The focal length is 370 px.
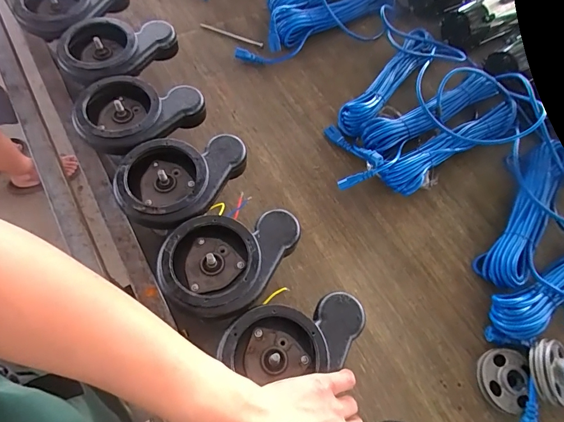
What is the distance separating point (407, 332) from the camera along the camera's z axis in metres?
0.58

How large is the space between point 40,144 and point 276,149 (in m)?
0.44

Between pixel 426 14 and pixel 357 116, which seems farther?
pixel 426 14

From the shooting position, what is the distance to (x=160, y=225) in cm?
44.6

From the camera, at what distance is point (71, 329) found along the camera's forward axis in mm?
229

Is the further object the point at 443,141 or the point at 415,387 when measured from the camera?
the point at 443,141

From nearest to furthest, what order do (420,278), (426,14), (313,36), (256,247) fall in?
1. (256,247)
2. (420,278)
3. (313,36)
4. (426,14)

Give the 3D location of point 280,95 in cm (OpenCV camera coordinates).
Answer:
(-0.4, -24.8, 79.3)

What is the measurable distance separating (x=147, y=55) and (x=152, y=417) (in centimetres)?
51.2

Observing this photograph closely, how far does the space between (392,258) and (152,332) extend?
0.48m

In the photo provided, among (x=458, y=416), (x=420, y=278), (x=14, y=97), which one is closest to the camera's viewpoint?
(x=458, y=416)

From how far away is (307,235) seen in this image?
2.111 ft

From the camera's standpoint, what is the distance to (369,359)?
557 millimetres

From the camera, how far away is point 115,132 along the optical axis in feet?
1.58

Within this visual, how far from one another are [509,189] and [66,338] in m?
0.80

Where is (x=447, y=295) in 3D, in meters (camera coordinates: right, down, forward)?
(0.279, 0.143, 0.622)

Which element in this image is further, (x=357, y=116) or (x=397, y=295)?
(x=357, y=116)

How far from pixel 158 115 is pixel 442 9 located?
2.817ft

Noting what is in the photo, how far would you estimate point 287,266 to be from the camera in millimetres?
603

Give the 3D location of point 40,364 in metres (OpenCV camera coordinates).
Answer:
(-0.152, 0.097, 0.231)

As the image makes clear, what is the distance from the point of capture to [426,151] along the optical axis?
0.70 metres

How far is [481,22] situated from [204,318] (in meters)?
0.92

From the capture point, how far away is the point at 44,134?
2.293ft
